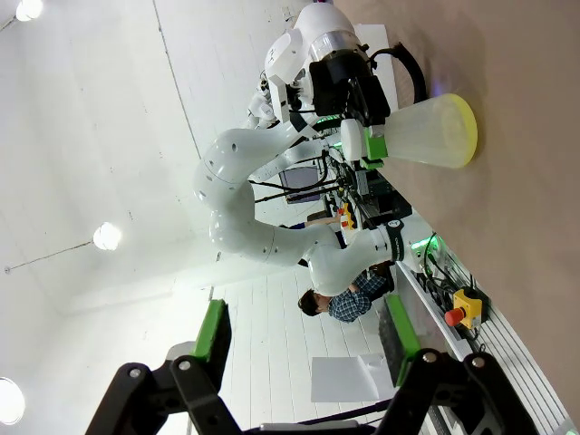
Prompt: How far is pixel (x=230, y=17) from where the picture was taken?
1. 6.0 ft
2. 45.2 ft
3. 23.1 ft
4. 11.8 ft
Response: 4. 11.8 ft

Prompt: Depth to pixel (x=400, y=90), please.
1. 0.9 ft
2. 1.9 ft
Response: 2. 1.9 ft

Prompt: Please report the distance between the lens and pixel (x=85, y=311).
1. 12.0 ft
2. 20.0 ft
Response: 1. 12.0 ft

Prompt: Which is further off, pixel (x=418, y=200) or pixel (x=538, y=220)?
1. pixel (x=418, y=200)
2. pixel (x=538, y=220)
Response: 1. pixel (x=418, y=200)

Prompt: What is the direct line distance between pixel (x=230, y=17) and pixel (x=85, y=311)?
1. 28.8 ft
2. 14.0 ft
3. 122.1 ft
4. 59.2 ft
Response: 2. 14.0 ft

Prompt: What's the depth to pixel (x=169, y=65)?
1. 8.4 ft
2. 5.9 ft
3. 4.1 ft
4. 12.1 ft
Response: 4. 12.1 ft

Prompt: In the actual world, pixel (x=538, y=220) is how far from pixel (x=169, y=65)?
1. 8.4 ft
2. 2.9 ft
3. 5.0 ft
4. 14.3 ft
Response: 4. 14.3 ft

